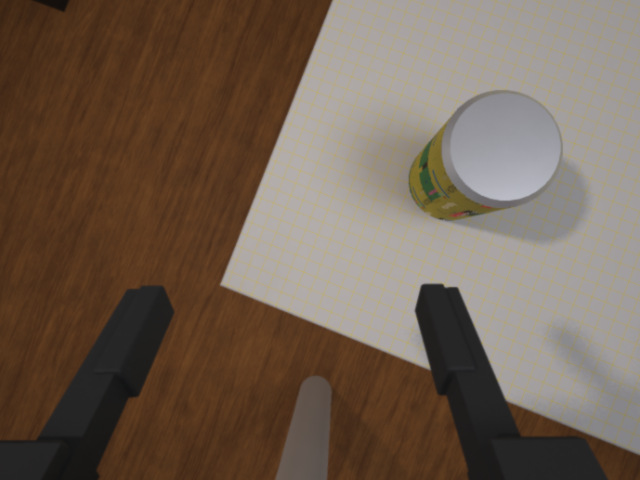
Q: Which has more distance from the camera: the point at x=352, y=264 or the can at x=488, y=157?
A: the point at x=352, y=264
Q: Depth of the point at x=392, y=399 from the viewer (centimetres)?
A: about 96.8 centimetres
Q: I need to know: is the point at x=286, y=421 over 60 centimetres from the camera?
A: yep
